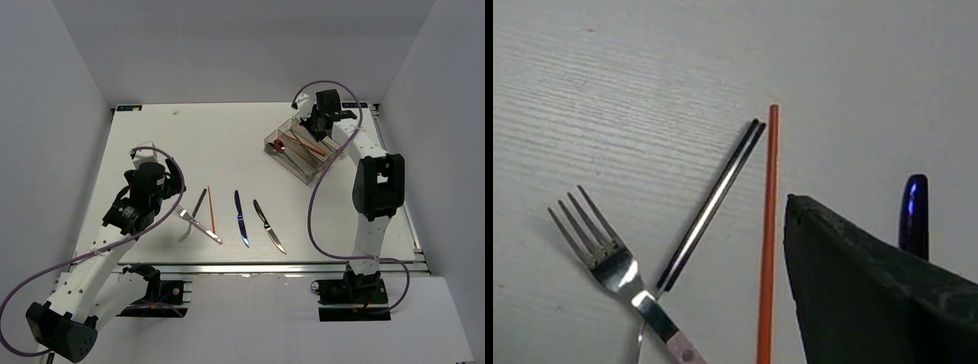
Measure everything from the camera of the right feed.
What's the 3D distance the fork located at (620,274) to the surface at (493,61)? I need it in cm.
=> Around 14.1 cm
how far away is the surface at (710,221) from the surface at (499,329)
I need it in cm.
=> Around 13.3 cm
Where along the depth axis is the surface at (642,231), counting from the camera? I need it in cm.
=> Around 34.1 cm
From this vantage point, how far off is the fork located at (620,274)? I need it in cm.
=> Around 32.9 cm
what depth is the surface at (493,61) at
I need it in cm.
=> Around 32.1 cm
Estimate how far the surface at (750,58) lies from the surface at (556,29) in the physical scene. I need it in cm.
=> Around 12.1 cm
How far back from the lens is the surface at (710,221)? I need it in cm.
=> Around 35.4 cm
